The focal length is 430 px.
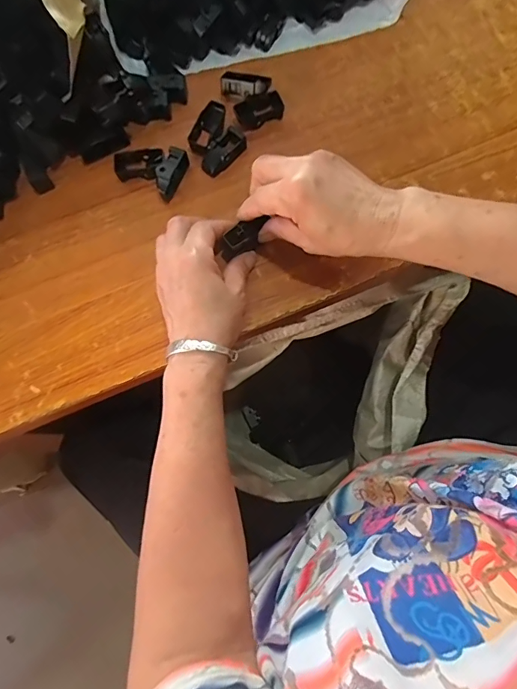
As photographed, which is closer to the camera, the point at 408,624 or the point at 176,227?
the point at 408,624

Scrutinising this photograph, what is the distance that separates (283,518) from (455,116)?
20.22 inches

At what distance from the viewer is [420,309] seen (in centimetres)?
55.5

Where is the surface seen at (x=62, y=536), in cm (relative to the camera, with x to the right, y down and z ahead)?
(-45.6, 44.8, 100.3)

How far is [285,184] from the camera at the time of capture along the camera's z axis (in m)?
0.326

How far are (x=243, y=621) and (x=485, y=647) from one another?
0.165m

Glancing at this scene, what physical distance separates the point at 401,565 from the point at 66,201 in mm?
431

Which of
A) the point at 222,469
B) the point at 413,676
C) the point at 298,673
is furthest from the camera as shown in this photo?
the point at 222,469

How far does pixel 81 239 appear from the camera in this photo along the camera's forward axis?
1.396 ft

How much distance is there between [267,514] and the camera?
574 mm

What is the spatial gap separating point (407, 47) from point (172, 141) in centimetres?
27.5

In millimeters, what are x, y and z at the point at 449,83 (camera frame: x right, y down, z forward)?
(204, -278, 458)

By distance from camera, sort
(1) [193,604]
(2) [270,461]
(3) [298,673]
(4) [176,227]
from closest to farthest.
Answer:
(3) [298,673]
(1) [193,604]
(4) [176,227]
(2) [270,461]

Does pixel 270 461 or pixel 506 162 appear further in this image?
pixel 270 461

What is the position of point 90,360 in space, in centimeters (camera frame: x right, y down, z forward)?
(-15.6, 1.5, 39.9)

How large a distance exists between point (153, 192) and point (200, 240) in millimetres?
115

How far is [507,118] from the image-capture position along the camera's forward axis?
1.479ft

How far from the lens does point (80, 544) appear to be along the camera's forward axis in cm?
102.1

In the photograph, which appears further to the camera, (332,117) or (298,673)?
(332,117)

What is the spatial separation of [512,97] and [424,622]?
0.502 m

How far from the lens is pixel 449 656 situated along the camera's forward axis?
0.201 metres

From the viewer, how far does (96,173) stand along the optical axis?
1.453ft

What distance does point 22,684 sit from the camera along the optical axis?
2.864 feet
